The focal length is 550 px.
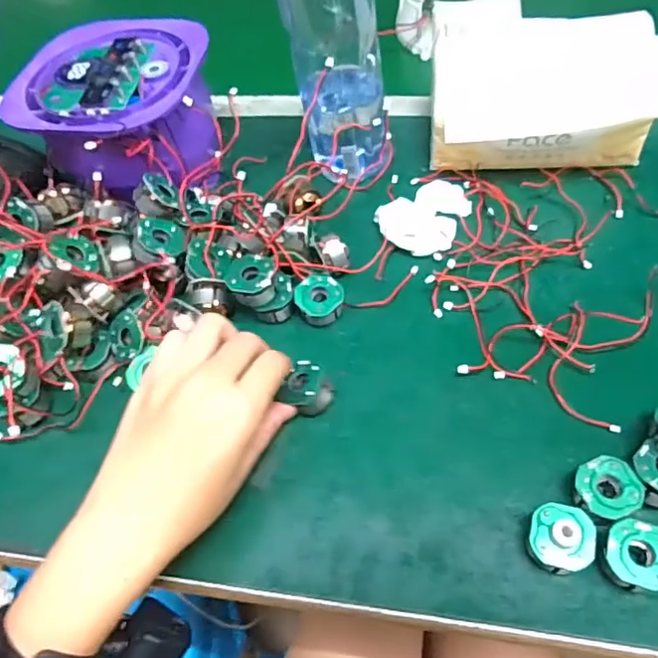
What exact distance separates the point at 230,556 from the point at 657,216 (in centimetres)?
37.1

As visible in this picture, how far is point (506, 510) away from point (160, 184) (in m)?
0.307

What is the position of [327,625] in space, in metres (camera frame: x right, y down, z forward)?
(-0.001, 0.245, 0.452)

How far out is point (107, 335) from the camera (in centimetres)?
37.3

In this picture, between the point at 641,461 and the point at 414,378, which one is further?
the point at 414,378

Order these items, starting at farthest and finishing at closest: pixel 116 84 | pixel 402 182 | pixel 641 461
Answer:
pixel 402 182, pixel 116 84, pixel 641 461

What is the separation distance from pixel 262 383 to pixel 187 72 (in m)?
0.255

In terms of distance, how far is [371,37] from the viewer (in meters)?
0.378

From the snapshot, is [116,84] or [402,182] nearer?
[116,84]

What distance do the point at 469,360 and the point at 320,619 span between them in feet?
0.865

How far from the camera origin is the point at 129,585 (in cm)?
25.1

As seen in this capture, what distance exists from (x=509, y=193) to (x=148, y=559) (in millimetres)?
351

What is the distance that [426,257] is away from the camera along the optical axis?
1.307 feet

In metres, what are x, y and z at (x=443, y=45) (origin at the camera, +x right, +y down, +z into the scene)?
(0.086, -0.210, 0.409)

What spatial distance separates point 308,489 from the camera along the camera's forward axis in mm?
320

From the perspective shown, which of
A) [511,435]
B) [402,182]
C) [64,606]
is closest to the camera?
[64,606]

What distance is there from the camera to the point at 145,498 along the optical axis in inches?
10.34

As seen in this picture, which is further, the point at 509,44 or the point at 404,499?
the point at 509,44

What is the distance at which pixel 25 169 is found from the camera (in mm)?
455

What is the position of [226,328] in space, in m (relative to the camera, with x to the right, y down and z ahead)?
(-0.057, 0.000, 0.311)

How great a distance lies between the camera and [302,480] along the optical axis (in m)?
0.323

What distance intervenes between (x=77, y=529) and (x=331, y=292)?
200mm

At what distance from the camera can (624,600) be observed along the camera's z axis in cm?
26.1
